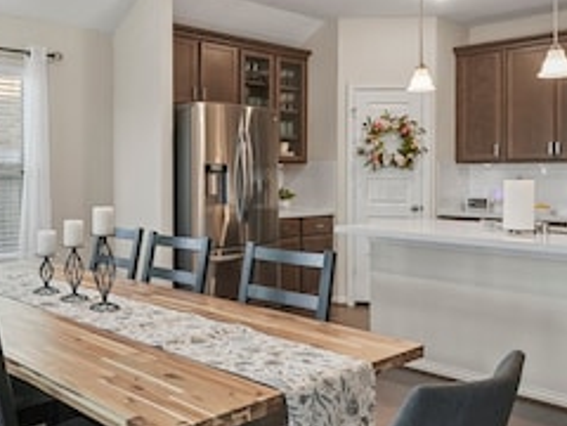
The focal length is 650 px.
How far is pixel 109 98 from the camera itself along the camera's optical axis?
16.5 feet

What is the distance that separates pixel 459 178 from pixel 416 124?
75cm

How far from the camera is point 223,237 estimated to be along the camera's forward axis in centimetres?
500

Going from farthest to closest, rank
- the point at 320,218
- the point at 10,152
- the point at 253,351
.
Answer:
1. the point at 320,218
2. the point at 10,152
3. the point at 253,351

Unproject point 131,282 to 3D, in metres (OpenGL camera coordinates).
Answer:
(-0.71, -0.32, -2.89)

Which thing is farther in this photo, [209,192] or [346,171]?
[346,171]

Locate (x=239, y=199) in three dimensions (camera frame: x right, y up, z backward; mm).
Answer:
(-378, 109, -5081)

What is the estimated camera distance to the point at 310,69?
6.42m

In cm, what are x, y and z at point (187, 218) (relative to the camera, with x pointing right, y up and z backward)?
(-75, -4, -485)

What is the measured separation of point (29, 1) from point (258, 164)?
2150mm

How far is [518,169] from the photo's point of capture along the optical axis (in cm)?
648

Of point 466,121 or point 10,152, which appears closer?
point 10,152

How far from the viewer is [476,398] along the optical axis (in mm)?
1287

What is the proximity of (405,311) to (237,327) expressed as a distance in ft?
8.22

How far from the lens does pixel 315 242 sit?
20.3ft

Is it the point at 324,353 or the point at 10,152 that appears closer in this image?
the point at 324,353

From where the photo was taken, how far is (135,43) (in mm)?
4777

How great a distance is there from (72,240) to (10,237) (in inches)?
95.7

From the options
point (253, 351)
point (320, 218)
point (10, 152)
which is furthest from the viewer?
point (320, 218)

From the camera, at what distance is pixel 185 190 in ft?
15.9

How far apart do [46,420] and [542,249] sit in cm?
262

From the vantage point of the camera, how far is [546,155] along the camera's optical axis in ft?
19.9

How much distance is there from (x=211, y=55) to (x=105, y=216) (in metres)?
3.21
